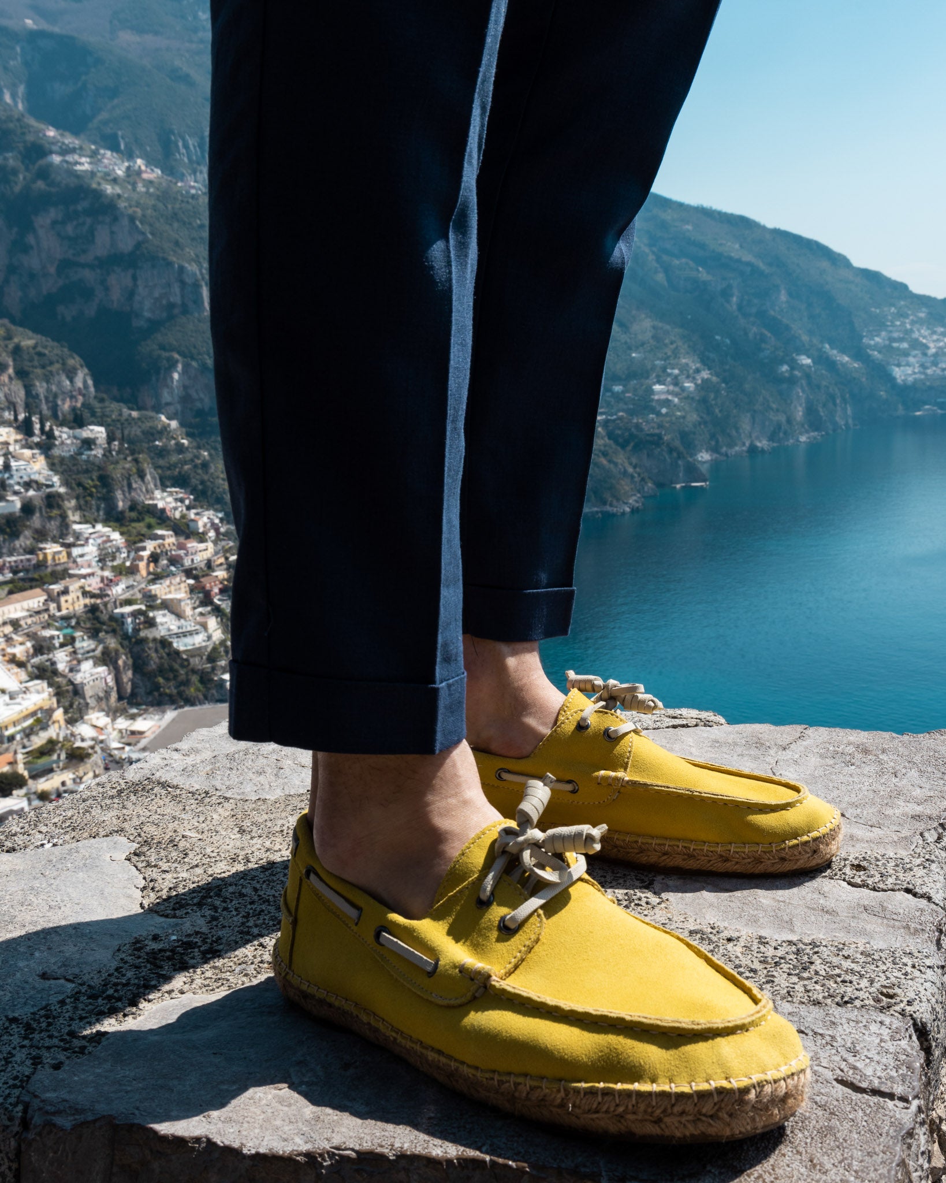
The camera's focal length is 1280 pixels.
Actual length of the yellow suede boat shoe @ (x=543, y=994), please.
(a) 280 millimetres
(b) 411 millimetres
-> (a) 280 millimetres
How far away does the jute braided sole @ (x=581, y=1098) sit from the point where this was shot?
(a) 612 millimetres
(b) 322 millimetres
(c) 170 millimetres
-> (a) 612 millimetres
